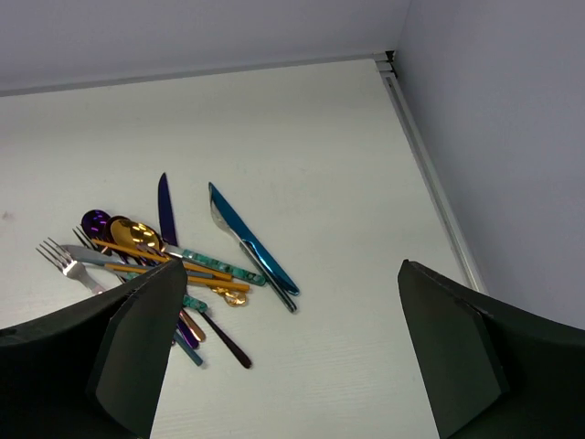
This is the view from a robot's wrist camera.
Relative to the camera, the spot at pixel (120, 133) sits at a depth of 23 in.
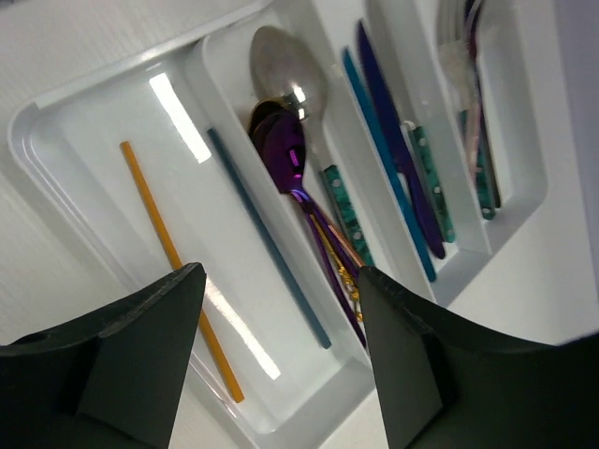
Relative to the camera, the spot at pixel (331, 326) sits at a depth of 11 in.
